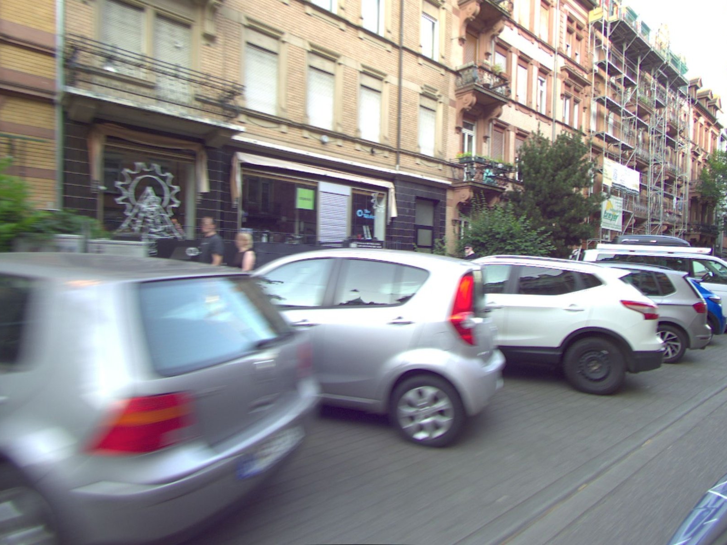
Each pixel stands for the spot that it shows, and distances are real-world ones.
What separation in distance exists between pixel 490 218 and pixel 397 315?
14.0 meters

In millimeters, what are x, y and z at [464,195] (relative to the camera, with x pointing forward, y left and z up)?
(18060, -4026, 2943)

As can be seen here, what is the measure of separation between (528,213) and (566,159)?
2964 mm

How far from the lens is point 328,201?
47.3 ft

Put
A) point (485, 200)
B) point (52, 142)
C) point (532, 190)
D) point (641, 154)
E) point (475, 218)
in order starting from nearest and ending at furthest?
point (52, 142) → point (532, 190) → point (475, 218) → point (485, 200) → point (641, 154)

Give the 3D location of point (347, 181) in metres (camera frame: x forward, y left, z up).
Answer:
(14.83, 0.53, 2.87)

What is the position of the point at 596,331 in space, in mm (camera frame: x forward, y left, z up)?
(5692, -2925, -715)

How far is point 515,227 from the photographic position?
51.8ft

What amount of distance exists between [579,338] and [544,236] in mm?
11070

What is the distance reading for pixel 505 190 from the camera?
19.2 m

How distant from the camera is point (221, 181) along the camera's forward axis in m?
11.9

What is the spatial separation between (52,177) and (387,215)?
391 inches

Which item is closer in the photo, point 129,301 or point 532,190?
point 129,301

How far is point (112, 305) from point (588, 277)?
543 cm

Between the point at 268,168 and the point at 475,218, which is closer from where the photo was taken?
the point at 268,168

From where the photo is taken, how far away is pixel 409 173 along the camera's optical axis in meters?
16.4

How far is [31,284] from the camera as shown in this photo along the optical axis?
2169 mm

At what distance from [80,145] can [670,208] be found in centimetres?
3722

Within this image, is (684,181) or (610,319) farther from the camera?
(684,181)

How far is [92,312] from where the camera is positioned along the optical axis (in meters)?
2.00

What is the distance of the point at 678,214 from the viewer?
3421 cm

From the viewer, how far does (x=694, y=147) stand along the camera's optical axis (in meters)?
40.5

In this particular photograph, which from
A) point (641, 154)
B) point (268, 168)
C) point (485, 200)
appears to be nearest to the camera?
point (268, 168)
